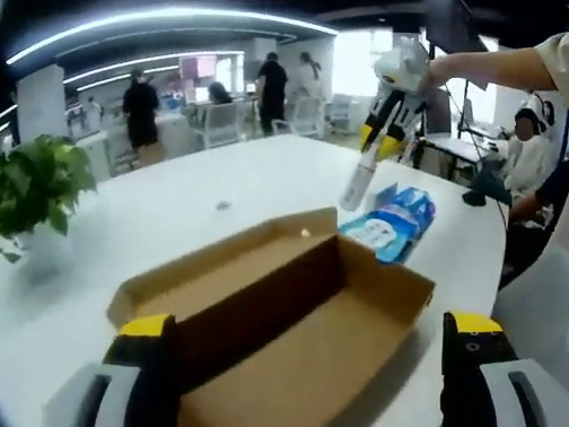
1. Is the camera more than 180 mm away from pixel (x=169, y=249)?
Yep
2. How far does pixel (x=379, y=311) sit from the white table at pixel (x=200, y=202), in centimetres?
Around 50.3 cm
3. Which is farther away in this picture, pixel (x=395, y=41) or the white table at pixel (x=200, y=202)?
Pixel (x=395, y=41)
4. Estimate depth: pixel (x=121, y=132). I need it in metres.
Around 2.379 m
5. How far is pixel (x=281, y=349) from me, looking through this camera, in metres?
Around 0.259 m
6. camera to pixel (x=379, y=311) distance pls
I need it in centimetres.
Around 29.7 cm
